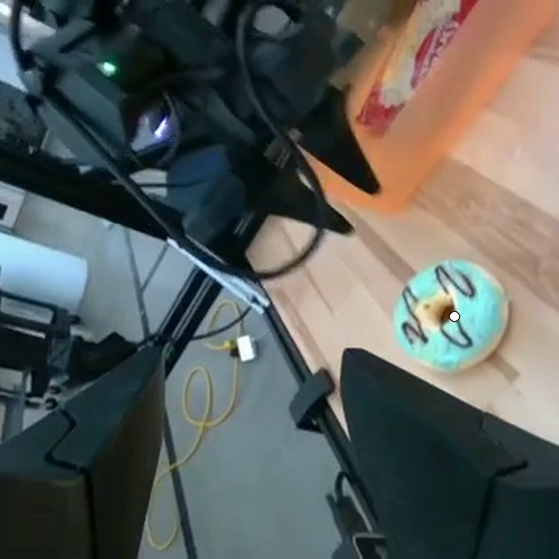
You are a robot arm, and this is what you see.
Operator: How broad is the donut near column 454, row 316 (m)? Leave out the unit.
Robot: 0.079
